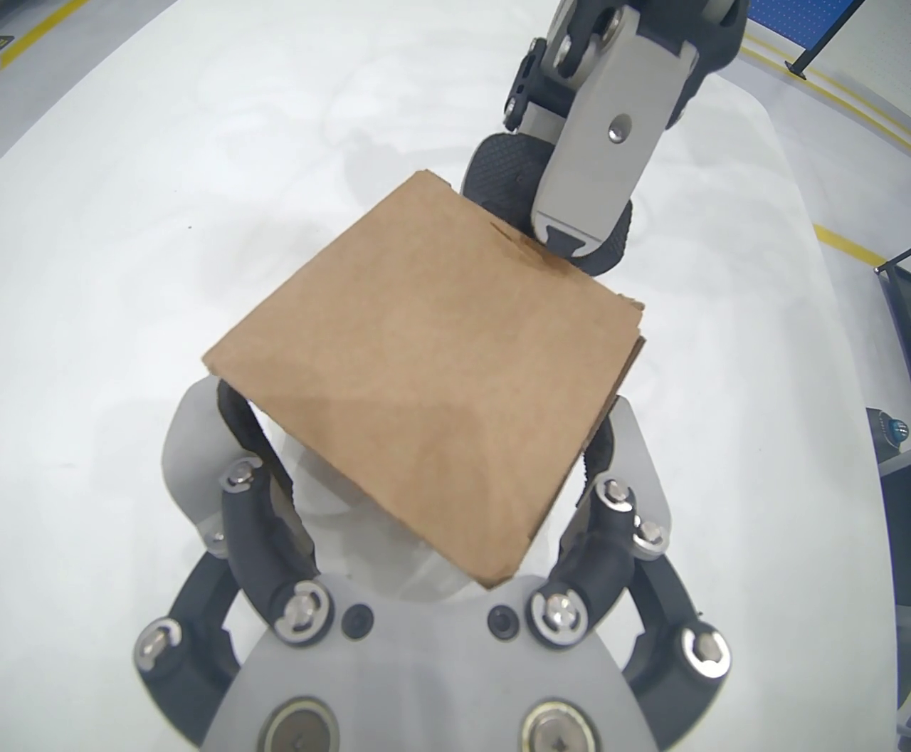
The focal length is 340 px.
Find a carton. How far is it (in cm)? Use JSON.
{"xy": [427, 385], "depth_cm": 8.6}
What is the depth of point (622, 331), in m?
0.100
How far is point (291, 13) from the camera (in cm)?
25.1
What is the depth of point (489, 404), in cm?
9.0
